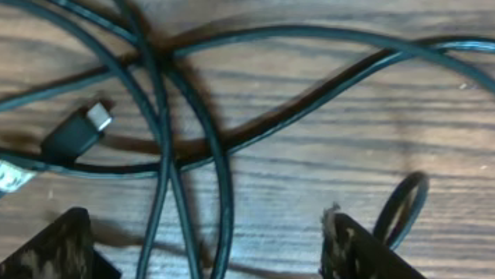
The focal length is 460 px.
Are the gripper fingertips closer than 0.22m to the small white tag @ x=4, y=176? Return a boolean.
True
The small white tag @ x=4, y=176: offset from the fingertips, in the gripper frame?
Left 0.073m, down 0.031m and forward 0.057m
